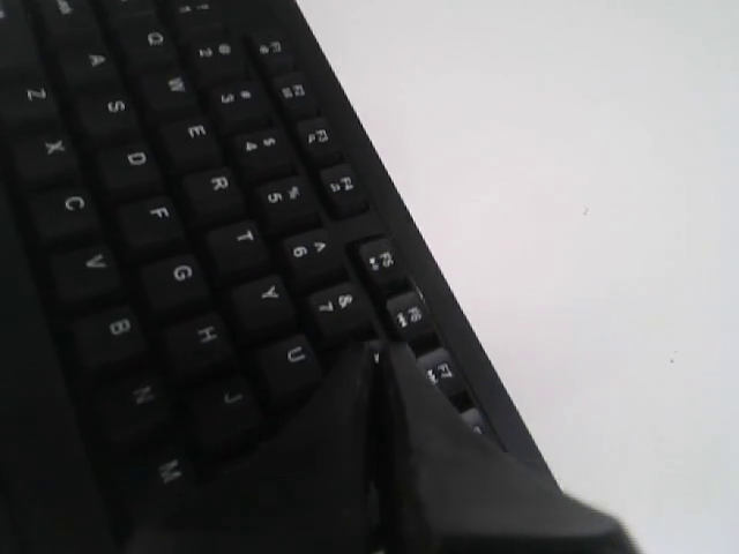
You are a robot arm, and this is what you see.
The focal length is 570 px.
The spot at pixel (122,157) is 21 millimeters above the table.
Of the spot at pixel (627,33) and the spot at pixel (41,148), the spot at pixel (41,148) is higher.
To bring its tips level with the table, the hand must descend 55 millimeters.
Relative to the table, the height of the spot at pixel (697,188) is 0 millimeters.
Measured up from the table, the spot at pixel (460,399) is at 23 millimeters.
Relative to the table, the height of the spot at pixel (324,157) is 22 millimeters.
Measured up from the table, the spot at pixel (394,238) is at 21 millimeters.
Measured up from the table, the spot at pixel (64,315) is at 20 millimeters.
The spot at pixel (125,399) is 22 millimeters above the table.
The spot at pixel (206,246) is 22 millimeters above the table.
